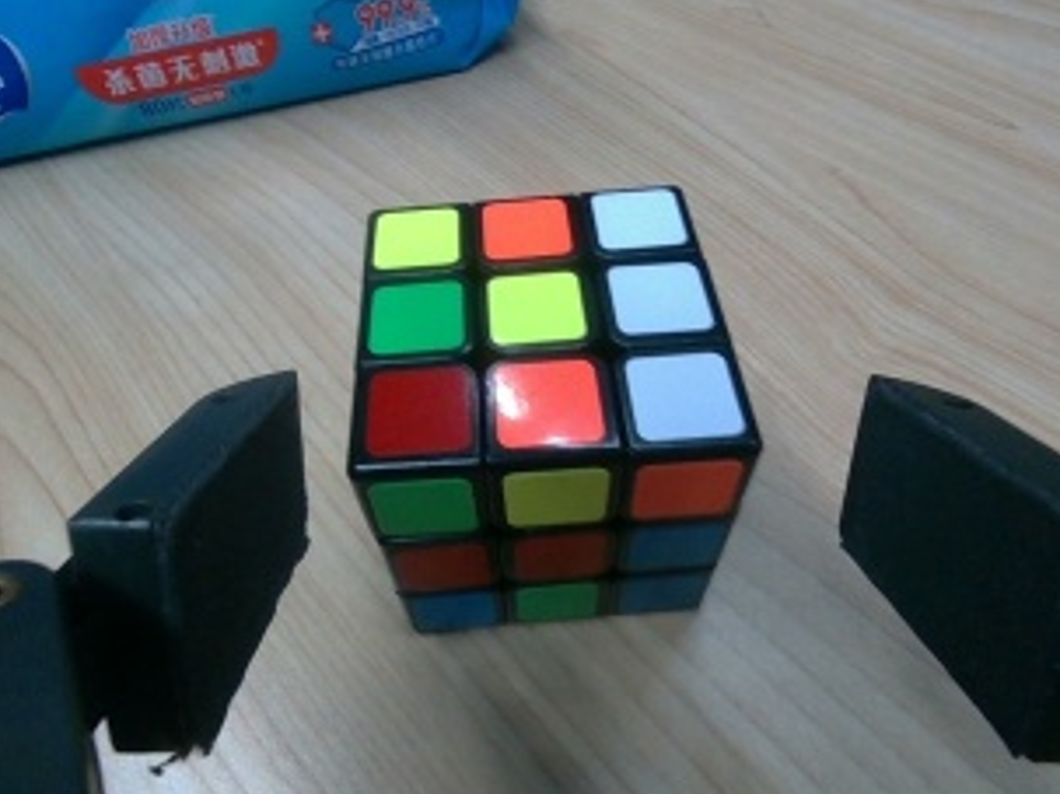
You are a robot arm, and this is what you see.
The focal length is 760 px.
> Estimate the scrambled puzzle cube at column 550, row 400's real width, not how big it looks in the image. I need it in mm.
Measured across, the scrambled puzzle cube at column 550, row 400 comes to 54mm.
> How far away does the scrambled puzzle cube at column 550, row 400 sit from the point where this was shot, in mm?
The photo places the scrambled puzzle cube at column 550, row 400 at a depth of 105mm.
